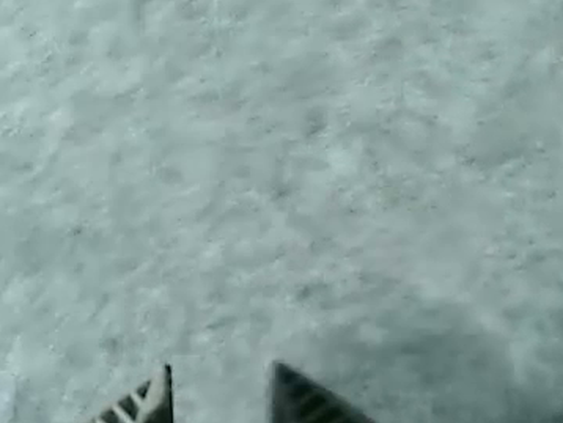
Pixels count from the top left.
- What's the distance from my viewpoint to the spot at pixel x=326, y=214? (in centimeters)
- Roughly 17 centimeters from the viewpoint.
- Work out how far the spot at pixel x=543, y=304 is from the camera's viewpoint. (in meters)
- It's about 0.14 meters away.
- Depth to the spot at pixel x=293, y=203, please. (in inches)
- Around 7 inches.
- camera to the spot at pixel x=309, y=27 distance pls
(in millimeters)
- It's about 185 millimeters away.
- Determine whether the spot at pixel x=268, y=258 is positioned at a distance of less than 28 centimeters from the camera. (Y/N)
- Y.
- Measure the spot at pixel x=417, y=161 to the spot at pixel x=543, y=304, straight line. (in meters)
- Just about 0.04 meters.
